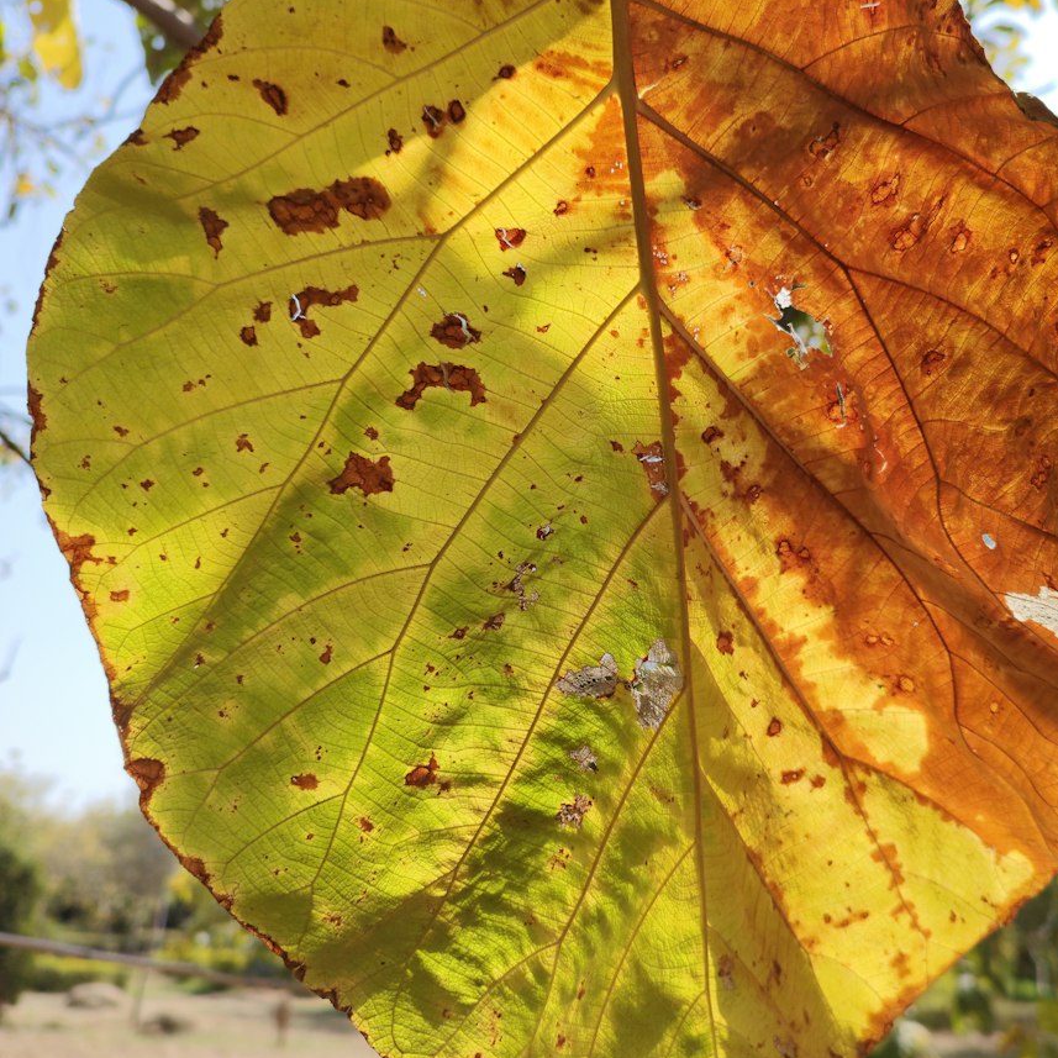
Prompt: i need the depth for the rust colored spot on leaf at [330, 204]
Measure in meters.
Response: roughly 0.202m

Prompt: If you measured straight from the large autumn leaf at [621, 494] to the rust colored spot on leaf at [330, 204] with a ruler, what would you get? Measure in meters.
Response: roughly 0.056m

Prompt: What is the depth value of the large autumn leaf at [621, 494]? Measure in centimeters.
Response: roughly 21.4cm

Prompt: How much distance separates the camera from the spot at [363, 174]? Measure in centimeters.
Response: roughly 20.3cm

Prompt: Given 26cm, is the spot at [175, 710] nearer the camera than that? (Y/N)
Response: Y

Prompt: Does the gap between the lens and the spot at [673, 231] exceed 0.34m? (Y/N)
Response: N

